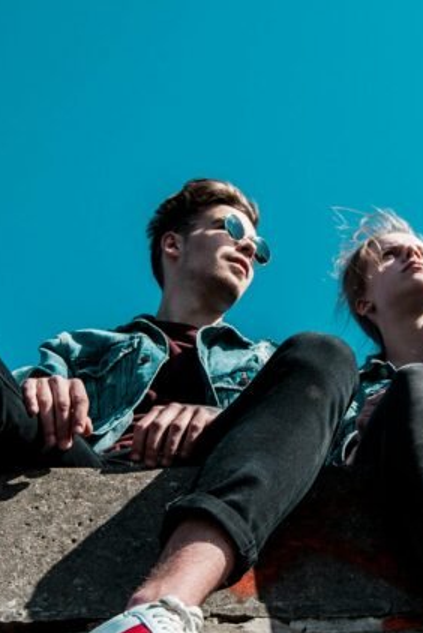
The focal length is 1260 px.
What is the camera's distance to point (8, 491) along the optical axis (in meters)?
2.49

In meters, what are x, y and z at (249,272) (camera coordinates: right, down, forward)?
(0.11, -0.13, 3.65)

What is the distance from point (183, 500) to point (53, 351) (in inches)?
47.5

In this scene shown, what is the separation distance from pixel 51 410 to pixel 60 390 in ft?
0.16

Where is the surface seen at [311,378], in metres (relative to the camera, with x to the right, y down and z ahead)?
(0.18, 0.11, 2.29)

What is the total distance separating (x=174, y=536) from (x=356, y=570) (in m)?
0.42

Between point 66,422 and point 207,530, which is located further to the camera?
point 66,422

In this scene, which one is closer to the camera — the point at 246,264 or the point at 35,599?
the point at 35,599

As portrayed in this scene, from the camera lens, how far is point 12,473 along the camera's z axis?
2.54 metres

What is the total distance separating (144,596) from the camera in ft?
6.06

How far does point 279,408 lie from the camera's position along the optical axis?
2.23 m

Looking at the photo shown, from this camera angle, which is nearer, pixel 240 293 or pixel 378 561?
pixel 378 561

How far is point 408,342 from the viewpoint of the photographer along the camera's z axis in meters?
3.31

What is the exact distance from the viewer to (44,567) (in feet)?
7.53

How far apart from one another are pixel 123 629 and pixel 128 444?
1.16m

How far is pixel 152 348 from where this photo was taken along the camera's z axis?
3.19 m

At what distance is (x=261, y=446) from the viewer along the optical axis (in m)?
2.14

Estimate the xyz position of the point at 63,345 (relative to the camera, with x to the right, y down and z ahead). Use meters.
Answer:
(-0.37, 0.08, 3.18)

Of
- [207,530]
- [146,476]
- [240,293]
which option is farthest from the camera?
[240,293]

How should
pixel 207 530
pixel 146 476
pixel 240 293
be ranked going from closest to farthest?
1. pixel 207 530
2. pixel 146 476
3. pixel 240 293

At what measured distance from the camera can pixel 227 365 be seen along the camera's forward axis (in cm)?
319

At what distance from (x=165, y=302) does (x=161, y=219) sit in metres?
0.36

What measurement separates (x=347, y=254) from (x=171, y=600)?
2081 mm
